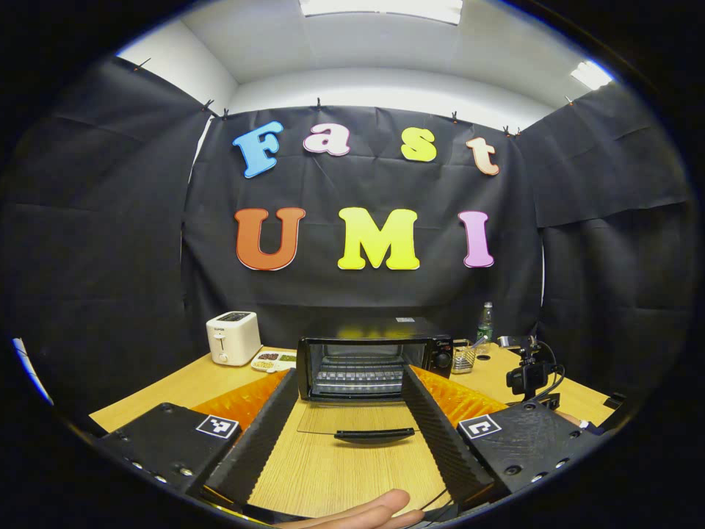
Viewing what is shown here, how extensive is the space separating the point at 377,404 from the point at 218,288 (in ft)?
2.520

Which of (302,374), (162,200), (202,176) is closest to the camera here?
(302,374)

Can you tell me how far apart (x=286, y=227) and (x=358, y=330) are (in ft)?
1.915

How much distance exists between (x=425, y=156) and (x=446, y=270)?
61.7cm

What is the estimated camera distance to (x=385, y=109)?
96.4cm

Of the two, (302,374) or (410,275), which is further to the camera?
(410,275)

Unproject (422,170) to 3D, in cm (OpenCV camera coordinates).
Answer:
(31.5, -48.1, 94.8)

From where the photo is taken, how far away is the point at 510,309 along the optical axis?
2.911 ft

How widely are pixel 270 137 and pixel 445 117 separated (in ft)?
3.030

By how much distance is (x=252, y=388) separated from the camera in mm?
103

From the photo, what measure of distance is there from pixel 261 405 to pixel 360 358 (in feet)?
1.888

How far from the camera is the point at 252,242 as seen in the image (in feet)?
2.872

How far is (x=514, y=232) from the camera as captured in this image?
905 millimetres

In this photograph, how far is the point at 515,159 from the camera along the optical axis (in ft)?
3.052

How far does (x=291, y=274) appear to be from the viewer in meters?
0.874

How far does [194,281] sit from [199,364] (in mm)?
439

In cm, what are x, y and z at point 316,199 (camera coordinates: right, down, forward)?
(-14.5, -30.1, 91.6)

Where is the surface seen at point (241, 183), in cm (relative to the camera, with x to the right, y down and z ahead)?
(-48.1, -40.5, 88.8)

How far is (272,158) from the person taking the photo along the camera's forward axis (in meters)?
0.909

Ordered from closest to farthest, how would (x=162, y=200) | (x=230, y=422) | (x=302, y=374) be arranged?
(x=230, y=422) < (x=302, y=374) < (x=162, y=200)

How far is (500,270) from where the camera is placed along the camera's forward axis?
90.2cm
